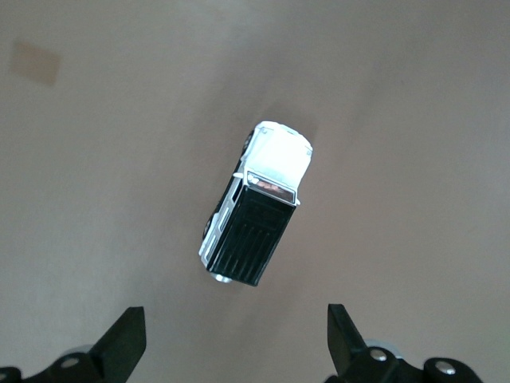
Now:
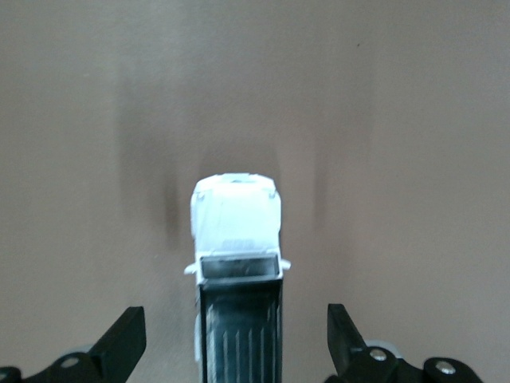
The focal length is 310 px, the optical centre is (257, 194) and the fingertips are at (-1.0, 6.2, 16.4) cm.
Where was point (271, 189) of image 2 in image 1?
[310, 149]
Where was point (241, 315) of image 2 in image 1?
[260, 217]
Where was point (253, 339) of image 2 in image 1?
[259, 237]
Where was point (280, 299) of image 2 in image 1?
[287, 221]
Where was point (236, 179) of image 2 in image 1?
[289, 131]
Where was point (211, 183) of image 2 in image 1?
[273, 126]
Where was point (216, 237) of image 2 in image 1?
[262, 162]
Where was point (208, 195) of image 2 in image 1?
[269, 132]
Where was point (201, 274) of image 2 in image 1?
[246, 180]
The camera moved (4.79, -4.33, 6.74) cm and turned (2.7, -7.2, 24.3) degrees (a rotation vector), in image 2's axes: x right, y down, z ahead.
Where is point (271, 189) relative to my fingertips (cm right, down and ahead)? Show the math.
Match in image 1: (310, 149)
Lens distortion: small
With the camera's turn undone = (310, 149) rotated by (-2.7, 7.2, -24.3) degrees = (329, 136)
Disparity in x = 329 - 271 = 58 px
Pixels from centre = 329 - 257 = 72 px
Depth = (focal length * move right - pixels from centre * move ahead) / disparity = (310 * 4.79 - 72 * 6.74) / 58 = (1484.9 - 485.28) / 58 = 999.62 / 58 = 17.2 cm
Right of the camera = (x - centre x) * depth / focal length = (271 - 257) * 17.2 / 310 = 0.8 cm
Down from the camera = (y - centre y) * depth / focal length = (189 - 194) * 17.2 / 310 = -0.3 cm
Offset = (right, down, depth) - fingertips = (0.8, -0.3, 17.2) - (-1.0, 6.2, 16.4) = (1.8, -6.5, 0.8) cm
Would the fingertips close on that exact spot? no
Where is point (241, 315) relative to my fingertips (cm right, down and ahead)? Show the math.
Match in image 1: (260, 217)
Lens distortion: small
With the camera's turn undone = (260, 217) rotated by (-2.7, 7.2, -24.3) degrees = (311, 220)
Disparity in y = 220 - 315 = -95 px
Pixels from centre = 220 - 194 = 26 px
Depth = (focal length * move down - pixels from centre * move ahead) / disparity = (310 * (-4.33) - 26 * 6.74) / (-95) = (-1342.3 - 175.24) / (-95) = -1517.54 / (-95) = 16.0 cm
Right of the camera = (x - centre x) * depth / focal length = (241 - 257) * 16.0 / 310 = -0.8 cm
Down from the camera = (y - centre y) * depth / focal length = (315 - 194) * 16.0 / 310 = 6.2 cm
Offset = (right, down, depth) - fingertips = (-0.8, 6.2, 16.0) - (-1.0, 6.2, 16.4) = (0.2, 0.0, -0.4) cm
Would the fingertips close on that exact spot? yes
